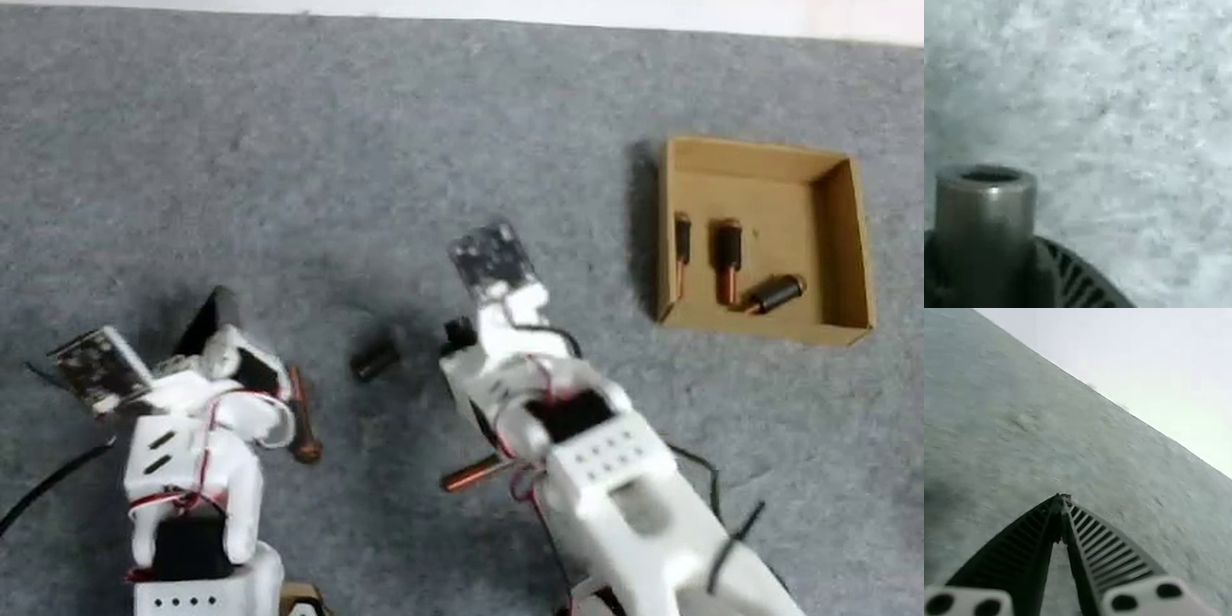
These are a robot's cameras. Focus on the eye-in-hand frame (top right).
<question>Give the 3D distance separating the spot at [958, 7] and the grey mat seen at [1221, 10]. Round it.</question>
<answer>8 cm.</answer>
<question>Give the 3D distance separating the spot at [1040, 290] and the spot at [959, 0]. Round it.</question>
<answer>11 cm.</answer>
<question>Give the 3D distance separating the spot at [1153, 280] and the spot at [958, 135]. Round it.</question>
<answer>7 cm.</answer>
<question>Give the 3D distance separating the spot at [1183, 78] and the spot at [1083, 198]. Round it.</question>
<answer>5 cm.</answer>
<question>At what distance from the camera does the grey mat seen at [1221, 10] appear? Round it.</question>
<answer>20 cm.</answer>
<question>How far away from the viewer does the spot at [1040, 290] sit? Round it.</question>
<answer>12 cm.</answer>
